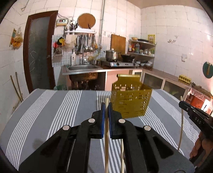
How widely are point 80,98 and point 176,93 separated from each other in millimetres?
1534

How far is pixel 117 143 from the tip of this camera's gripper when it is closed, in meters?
0.167

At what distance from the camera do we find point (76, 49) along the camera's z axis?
1315 millimetres

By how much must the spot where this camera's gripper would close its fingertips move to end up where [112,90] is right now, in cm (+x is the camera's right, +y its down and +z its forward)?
(2.3, -1.1, 18.5)

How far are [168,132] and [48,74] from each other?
1.725 m

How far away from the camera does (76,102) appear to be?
0.380 m

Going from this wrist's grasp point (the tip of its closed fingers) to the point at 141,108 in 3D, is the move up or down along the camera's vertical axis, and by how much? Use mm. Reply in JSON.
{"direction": "down", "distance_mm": 64}

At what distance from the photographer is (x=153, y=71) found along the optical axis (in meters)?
1.493

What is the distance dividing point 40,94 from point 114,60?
1.288 metres

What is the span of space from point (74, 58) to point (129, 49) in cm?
136.5

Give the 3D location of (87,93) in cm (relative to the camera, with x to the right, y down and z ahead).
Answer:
(-10.9, 4.8, 47.0)

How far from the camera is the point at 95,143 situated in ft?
0.664

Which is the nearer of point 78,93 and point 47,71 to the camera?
point 78,93

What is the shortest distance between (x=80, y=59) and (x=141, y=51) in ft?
4.855

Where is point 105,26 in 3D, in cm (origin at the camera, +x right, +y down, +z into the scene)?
(-2.3, -124.3, 142.7)

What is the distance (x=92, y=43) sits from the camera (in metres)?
1.403

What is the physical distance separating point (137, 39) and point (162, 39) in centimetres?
67.9

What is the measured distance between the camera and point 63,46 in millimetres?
1190

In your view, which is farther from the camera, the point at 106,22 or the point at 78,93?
the point at 106,22

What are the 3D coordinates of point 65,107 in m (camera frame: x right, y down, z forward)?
(-0.187, 0.103, 0.338)

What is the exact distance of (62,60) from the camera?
129.4 centimetres

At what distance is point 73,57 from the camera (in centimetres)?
132.5

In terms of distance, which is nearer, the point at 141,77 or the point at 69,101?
the point at 69,101

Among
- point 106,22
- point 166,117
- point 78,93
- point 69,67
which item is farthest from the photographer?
point 106,22

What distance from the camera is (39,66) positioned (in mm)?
1102

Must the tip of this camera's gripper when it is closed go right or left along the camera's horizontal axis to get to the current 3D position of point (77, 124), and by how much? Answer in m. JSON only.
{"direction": "left", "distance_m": 0.104}

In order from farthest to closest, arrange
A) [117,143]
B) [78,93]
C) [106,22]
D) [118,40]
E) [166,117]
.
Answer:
[118,40], [106,22], [78,93], [166,117], [117,143]
